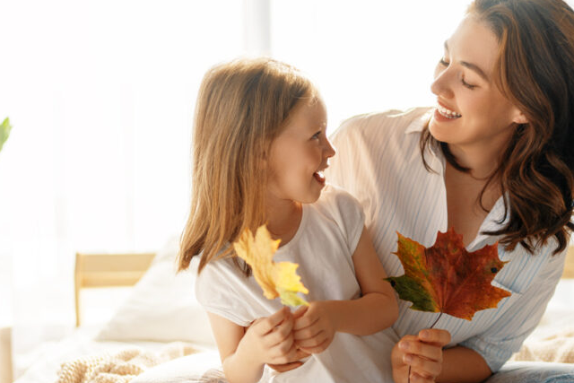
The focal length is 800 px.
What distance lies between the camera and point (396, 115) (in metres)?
1.60

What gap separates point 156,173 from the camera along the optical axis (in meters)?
2.84

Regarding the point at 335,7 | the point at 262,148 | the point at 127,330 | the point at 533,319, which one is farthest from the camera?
the point at 335,7

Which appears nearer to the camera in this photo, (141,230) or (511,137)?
(511,137)

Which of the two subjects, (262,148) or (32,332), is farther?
(32,332)

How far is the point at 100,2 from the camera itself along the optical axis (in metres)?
2.81

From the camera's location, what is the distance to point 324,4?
279 centimetres

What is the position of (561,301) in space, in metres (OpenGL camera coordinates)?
(0.98, -0.39, -2.78)

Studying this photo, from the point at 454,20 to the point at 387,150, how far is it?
1.36m

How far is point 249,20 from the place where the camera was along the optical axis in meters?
2.80

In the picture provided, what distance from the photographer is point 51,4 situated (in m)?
2.81

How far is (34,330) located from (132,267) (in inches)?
16.5

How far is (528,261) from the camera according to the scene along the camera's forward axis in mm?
1412

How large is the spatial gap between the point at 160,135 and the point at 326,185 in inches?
59.4

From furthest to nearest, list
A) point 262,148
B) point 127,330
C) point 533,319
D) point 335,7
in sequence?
point 335,7
point 127,330
point 533,319
point 262,148

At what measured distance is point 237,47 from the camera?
112 inches

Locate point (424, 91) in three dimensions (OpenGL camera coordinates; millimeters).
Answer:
(480, 347, -2776)

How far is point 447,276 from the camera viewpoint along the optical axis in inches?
42.2

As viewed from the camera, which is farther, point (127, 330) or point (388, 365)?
point (127, 330)

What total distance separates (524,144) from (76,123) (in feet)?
5.94

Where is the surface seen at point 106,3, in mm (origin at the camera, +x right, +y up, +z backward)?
(-612, 639, -2812)

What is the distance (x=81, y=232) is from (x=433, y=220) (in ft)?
5.72

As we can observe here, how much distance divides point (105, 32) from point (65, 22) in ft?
0.44
